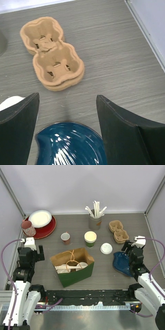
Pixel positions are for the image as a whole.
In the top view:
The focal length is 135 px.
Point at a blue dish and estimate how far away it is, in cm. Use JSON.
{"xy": [69, 144], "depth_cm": 26.3}
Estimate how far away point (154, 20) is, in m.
0.40
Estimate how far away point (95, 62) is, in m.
0.38
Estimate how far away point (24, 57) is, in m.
0.40
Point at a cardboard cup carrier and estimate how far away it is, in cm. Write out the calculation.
Pixel: (52, 55)
Edges: (32, 61), (71, 44)
Span in the image = √((71 - 32)² + (61 - 44)²) = 43 px
Real span ≈ 9.8 cm
Depth = focal length × real span / span in the image = 135 × 9.8 / 43 = 30.8 cm
